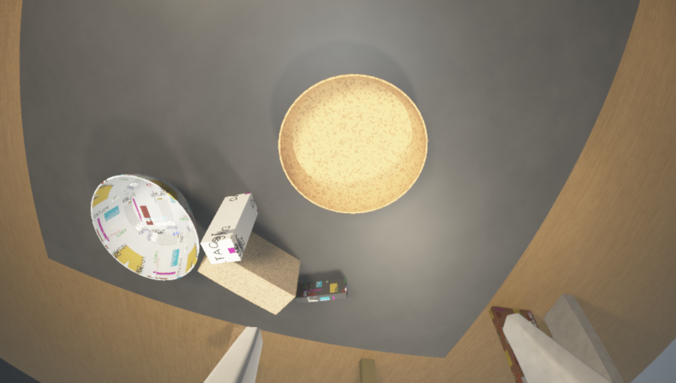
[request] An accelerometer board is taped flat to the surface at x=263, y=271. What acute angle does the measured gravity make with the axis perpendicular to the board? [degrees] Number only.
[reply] 90
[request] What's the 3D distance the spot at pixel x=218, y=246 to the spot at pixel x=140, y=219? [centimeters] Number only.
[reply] 18
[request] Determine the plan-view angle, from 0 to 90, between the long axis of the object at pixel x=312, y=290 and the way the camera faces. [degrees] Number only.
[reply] 80
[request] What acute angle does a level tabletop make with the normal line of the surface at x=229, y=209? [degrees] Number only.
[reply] 0
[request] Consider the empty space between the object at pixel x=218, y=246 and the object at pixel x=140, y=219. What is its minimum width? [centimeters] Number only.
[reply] 2
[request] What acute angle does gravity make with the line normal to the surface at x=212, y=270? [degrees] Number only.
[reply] 0
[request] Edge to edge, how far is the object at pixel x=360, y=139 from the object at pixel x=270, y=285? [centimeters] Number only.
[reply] 10
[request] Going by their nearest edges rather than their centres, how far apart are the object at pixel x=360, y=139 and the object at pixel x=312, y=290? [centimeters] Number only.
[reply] 13
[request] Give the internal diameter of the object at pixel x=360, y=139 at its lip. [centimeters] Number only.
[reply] 15
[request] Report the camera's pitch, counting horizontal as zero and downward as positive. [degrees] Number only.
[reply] 61
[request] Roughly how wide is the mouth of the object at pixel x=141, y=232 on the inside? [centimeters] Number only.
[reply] 15
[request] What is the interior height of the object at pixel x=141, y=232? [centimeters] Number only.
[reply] 5
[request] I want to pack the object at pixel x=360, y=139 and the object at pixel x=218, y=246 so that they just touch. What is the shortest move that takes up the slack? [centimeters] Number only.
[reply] 6
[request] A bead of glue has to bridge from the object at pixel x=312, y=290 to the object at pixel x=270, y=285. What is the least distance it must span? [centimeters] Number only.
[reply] 2
